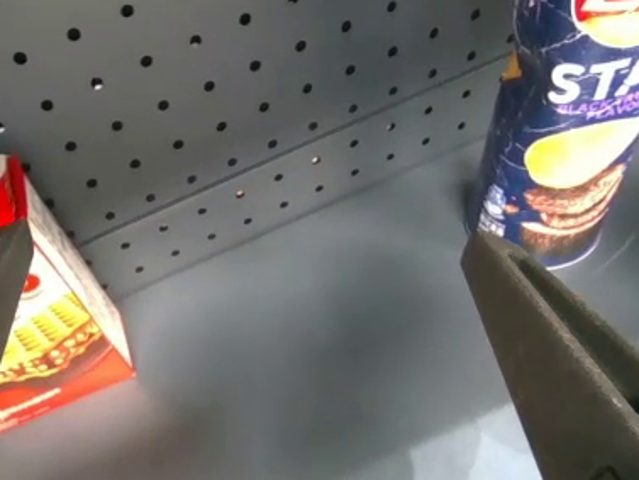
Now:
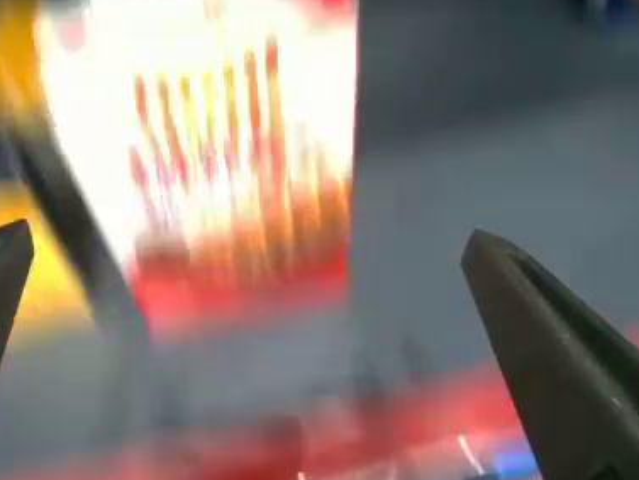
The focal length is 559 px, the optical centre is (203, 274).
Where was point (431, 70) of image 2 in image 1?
[312, 342]
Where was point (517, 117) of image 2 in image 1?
[415, 416]
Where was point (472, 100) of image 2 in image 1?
[361, 390]
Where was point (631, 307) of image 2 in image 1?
out of view
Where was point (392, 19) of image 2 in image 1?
[265, 262]
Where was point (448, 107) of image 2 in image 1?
[335, 403]
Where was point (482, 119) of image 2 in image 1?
[375, 421]
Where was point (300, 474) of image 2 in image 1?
out of view
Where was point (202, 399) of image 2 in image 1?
out of view
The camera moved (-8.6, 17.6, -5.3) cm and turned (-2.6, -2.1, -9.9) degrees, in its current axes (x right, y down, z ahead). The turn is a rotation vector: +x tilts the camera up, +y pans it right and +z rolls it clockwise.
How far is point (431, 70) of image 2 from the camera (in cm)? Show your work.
Same point in image 1: (312, 342)
Lens distortion: small
With the camera's turn undone = (312, 342) rotated by (2.6, 2.1, 9.9) degrees = (321, 336)
Shift in y = 336 - 70 = 266 px
Pixels from centre = 336 - 274 = 62 px
Depth = (focal length × move down - pixels from centre × move ahead) / shift = (559 × 17.6 - 62 × (-5.3)) / 266 = (9838.4 - (-328.6)) / 266 = 10167 / 266 = 38.2 cm
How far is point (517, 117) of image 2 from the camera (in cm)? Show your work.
Same point in image 1: (415, 416)
Lens distortion: small
With the camera's turn undone = (415, 416) rotated by (2.6, 2.1, 9.9) degrees = (410, 427)
Shift in y = 427 - 117 = 310 px
Pixels from centre = 427 - 274 = 153 px
Depth = (focal length × move down - pixels from centre × move ahead) / shift = (559 × 17.6 - 153 × (-5.3)) / 310 = (9838.4 - (-810.9)) / 310 = 10649.3 / 310 = 34.4 cm
